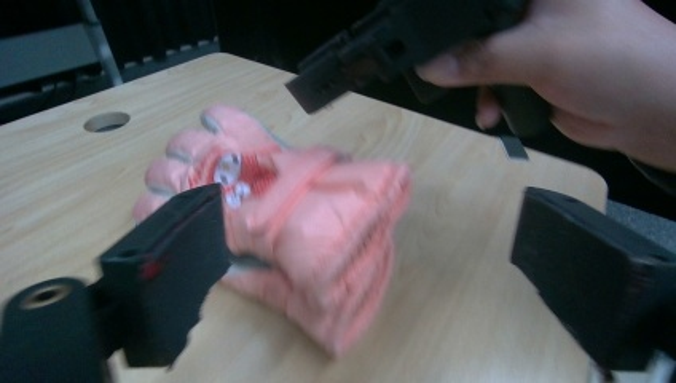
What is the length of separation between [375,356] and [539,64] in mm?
184

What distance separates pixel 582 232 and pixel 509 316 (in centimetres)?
19.4

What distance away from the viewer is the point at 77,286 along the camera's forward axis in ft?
0.20

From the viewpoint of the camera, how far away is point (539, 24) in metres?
0.16

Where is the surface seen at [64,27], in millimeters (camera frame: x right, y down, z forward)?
(-1063, -637, 1334)

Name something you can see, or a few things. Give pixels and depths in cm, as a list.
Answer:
- blurred gloves [319, 222]: 17.9 cm

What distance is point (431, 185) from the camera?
34.2 centimetres

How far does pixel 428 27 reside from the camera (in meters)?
0.16

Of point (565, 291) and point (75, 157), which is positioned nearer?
point (565, 291)

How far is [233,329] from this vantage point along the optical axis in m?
0.22

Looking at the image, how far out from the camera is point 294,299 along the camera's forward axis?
20.8 centimetres

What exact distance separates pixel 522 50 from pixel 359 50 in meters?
0.08

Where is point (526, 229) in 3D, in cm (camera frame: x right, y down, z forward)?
(5.0, 1.0, 9.1)

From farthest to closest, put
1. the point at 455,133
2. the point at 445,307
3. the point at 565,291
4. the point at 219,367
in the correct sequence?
the point at 455,133 → the point at 445,307 → the point at 219,367 → the point at 565,291

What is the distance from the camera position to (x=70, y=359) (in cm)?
5.0

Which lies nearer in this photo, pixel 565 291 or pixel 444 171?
pixel 565 291

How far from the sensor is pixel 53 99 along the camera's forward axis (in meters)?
1.64

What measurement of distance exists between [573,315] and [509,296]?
0.19 meters
